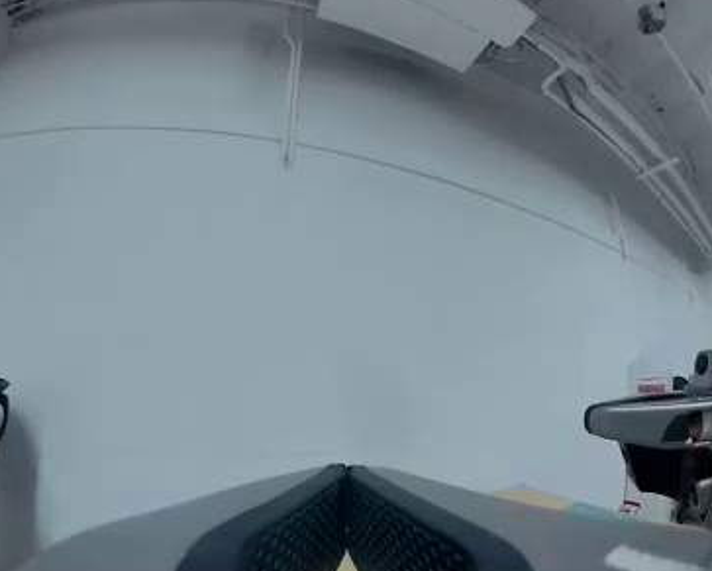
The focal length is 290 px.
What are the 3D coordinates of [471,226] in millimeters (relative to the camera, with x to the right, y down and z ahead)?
(516, -271, 1298)

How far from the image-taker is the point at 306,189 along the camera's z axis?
42.01 inches

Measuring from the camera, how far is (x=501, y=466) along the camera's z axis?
100.7cm

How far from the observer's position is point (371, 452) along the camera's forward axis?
2.830ft

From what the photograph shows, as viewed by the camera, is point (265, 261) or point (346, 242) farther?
point (346, 242)

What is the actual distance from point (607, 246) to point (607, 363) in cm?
86.9

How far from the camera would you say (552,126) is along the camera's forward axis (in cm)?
198.7

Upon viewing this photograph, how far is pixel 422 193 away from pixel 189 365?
1100 millimetres

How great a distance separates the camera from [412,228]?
1175 mm

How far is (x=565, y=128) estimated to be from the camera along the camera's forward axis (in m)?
2.09

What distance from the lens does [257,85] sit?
45.14 inches

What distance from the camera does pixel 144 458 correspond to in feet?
2.09

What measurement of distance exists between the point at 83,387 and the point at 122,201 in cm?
60.8

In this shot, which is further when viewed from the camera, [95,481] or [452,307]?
[452,307]

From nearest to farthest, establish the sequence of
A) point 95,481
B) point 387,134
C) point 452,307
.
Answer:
point 95,481, point 452,307, point 387,134

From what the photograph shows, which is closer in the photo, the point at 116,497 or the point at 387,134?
the point at 116,497

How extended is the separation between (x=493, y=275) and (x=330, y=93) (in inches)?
43.08

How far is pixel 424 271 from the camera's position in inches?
44.58

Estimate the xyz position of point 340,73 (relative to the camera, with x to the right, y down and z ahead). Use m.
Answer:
(-0.067, -1.045, 1.330)

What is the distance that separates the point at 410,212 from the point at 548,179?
117.8cm

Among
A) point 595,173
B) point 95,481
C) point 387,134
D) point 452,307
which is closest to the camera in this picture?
point 95,481

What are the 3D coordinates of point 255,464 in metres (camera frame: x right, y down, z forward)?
(-0.294, 0.519, 0.743)

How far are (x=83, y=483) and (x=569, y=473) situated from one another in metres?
2.02
